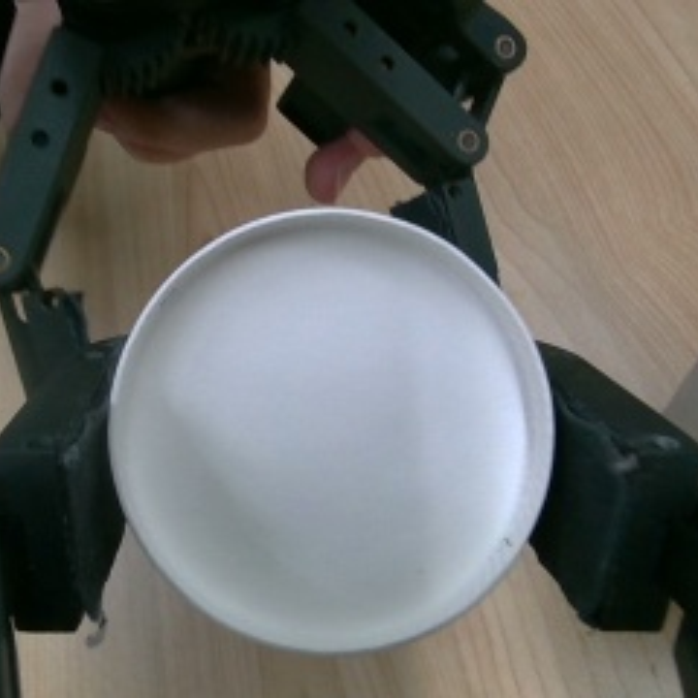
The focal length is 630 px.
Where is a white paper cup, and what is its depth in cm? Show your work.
Position in the image: (330, 399)
Edge pixels: (111, 430), (551, 430)
Span in the image = 551 − 111 = 440 px
True span ≈ 5.4 cm
Distance from the camera = focal length × true span / span in the image = 630 × 5.4 / 440 = 7.7 cm
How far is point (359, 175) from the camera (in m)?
0.277
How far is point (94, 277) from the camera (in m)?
0.289
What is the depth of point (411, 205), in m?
0.136
